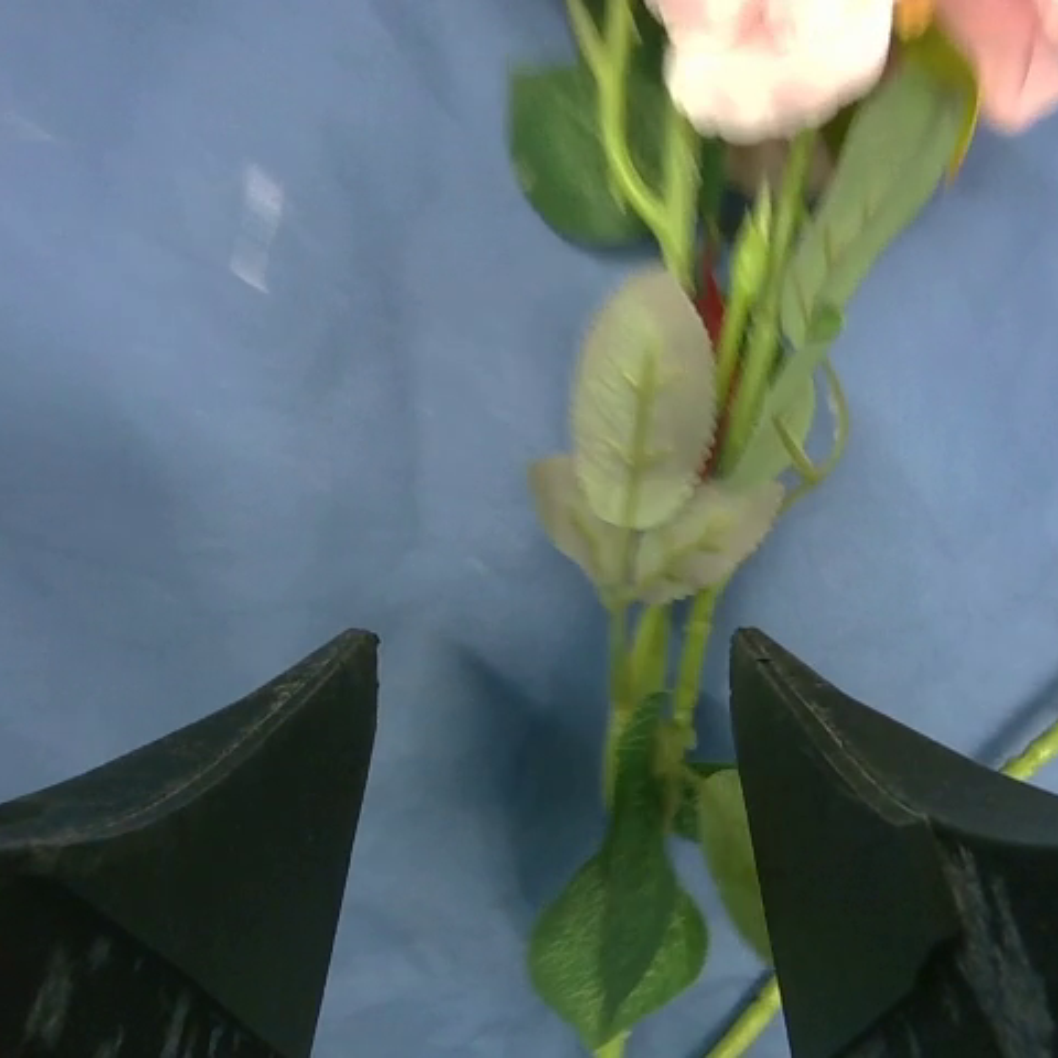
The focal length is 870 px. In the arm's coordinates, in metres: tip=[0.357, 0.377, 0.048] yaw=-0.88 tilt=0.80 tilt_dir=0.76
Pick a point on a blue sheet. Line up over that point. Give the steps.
Blue sheet: at (195, 430)
Going straight down, the gripper lands at: (565, 619)
Gap right in the image ≈ -0.075 m
Gap up in the image ≈ 0.039 m
Image right, in the arm's axes = (cos(yaw), sin(yaw)) = (cos(-0.88), sin(-0.88)) = (0.637, -0.771)
Image up, in the arm's axes = (-sin(yaw), cos(yaw)) = (0.771, 0.637)
Move = gap right * image right + gap up * image up = -0.075 * (0.637, -0.771) + 0.039 * (0.771, 0.637) = (-0.018, 0.083) m
New position = tip + move = (0.357, 0.377) + (-0.018, 0.083) = (0.339, 0.460) m
Length of the move = sqrt((-0.018)^2 + 0.083^2) = 0.085 m
Lined up before the move (within 0.02 m)? 0.085 >= 0.02, so no
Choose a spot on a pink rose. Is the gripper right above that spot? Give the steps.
Pink rose: at (759, 71)
Going straight down, the gripper lands at: (565, 619)
Gap right in the image ≈ 0.032 m
Gap up in the image ≈ 0.083 m
Image right, in the arm's axes = (cos(yaw), sin(yaw)) = (cos(-0.88), sin(-0.88)) = (0.637, -0.771)
Image up, in the arm's axes = (-sin(yaw), cos(yaw)) = (0.771, 0.637)
Move = gap right * image right + gap up * image up = 0.032 * (0.637, -0.771) + 0.083 * (0.771, 0.637) = (0.084, 0.028) m
New position = tip + move = (0.357, 0.377) + (0.084, 0.028) = (0.441, 0.405) m
Length of the move = sqrt(0.084^2 + 0.028^2) = 0.089 m
Lined up (within 0.02 m)? 0.089 >= 0.02, so no
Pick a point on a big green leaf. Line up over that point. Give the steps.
Big green leaf: at (558, 153)
Going straight down, the gripper lands at: (565, 619)
Gap right in the image ≈ 0.002 m
Gap up in the image ≈ 0.088 m
Image right, in the arm's axes = (cos(yaw), sin(yaw)) = (cos(-0.88), sin(-0.88)) = (0.637, -0.771)
Image up, in the arm's axes = (-sin(yaw), cos(yaw)) = (0.771, 0.637)
Move = gap right * image right + gap up * image up = 0.002 * (0.637, -0.771) + 0.088 * (0.771, 0.637) = (0.069, 0.055) m
New position = tip + move = (0.357, 0.377) + (0.069, 0.055) = (0.426, 0.432) m
Length of the move = sqrt(0.069^2 + 0.055^2) = 0.088 m
Lined up before the move (within 0.02 m)? 0.088 >= 0.02, so no
